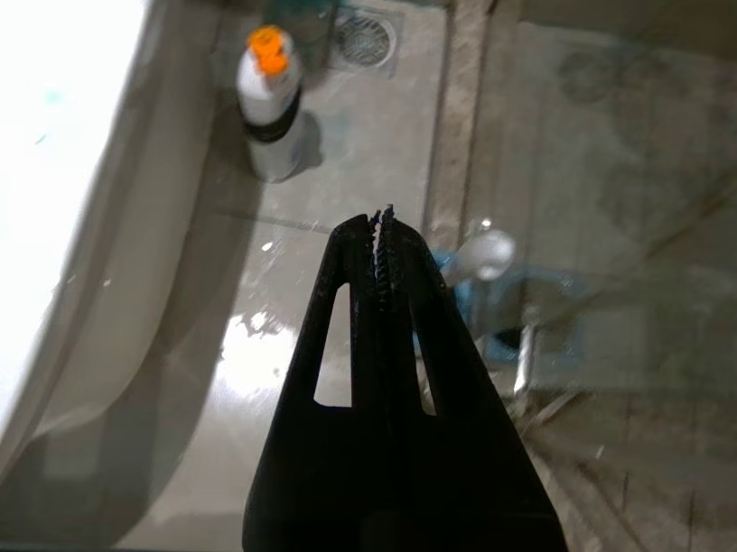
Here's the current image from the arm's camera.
Between point 288,143 and point 689,156, the lens is nearest to point 288,143.
Along the camera's viewing axis, point 134,403 is 0.70m out.
Point 565,209 and point 288,143 are 0.37m apart.
From point 101,61 to point 134,403 it is 0.47m.
Of point 565,209 and point 101,61, the camera is closer to point 101,61.
The depth of point 626,510 is 0.72m.
The distance separating point 689,156 and point 464,140 is roughly 0.31m.
